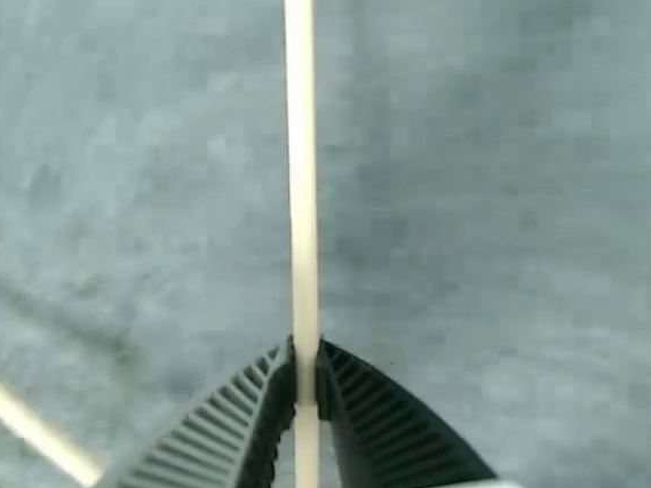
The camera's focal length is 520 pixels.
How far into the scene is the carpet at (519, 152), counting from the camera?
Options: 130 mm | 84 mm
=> 130 mm
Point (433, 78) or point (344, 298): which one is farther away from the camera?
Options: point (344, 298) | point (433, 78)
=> point (344, 298)
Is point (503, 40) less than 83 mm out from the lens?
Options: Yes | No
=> No
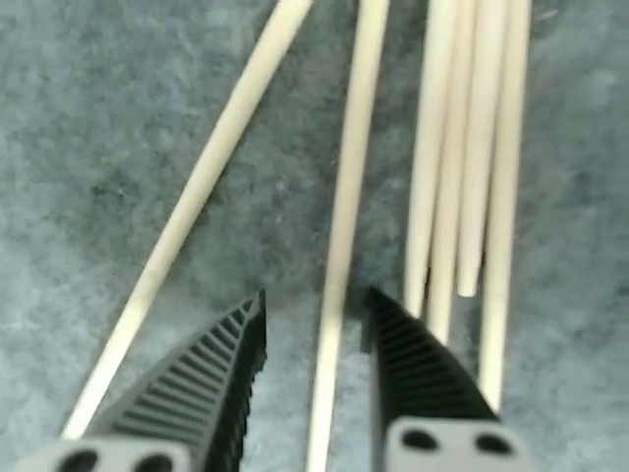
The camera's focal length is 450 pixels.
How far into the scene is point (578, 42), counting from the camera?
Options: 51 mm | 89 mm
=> 89 mm
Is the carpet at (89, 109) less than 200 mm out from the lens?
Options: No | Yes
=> Yes
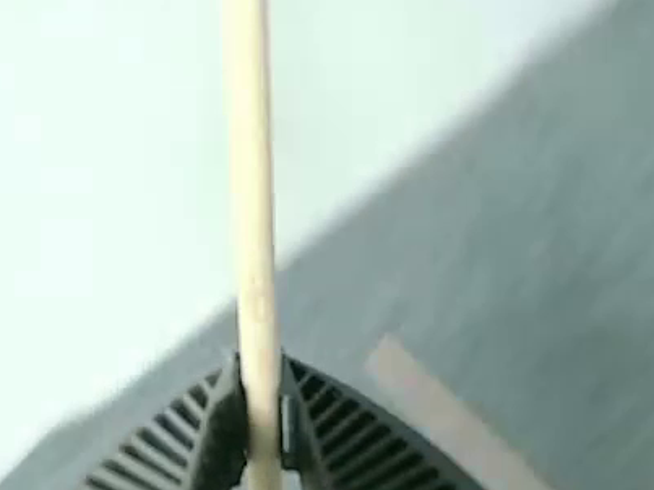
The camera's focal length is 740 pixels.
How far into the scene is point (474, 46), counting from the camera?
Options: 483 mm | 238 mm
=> 483 mm
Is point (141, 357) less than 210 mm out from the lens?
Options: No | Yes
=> No
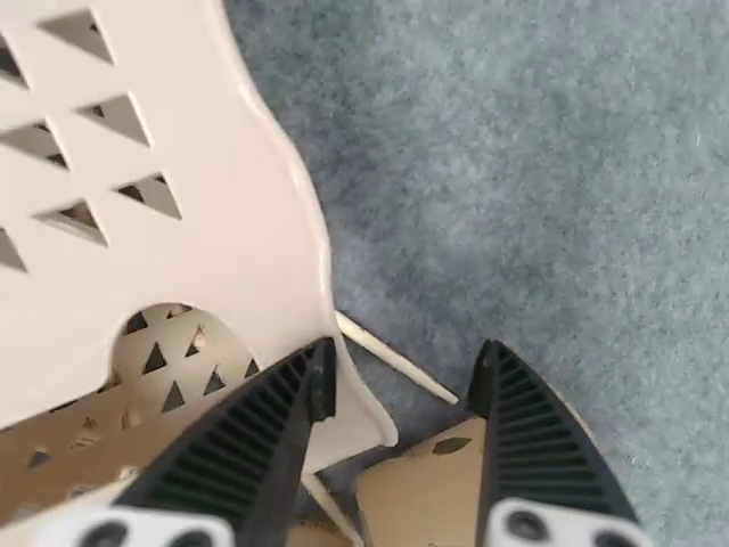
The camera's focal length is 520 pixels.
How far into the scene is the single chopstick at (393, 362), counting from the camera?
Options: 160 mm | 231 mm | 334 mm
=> 231 mm
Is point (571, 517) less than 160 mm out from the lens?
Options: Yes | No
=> Yes
